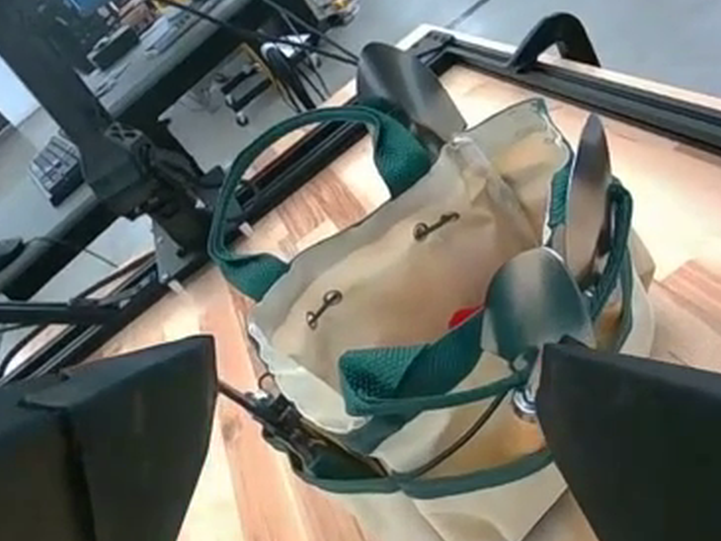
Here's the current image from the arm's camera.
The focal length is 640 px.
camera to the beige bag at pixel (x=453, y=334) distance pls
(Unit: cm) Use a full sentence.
From where the picture was taken, the beige bag at pixel (x=453, y=334) is about 25.3 centimetres away.

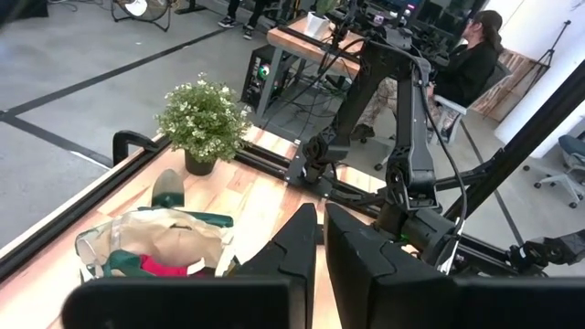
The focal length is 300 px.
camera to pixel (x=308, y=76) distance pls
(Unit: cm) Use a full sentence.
From where the picture was taken, pixel (x=308, y=76) is about 307.0 centimetres away.

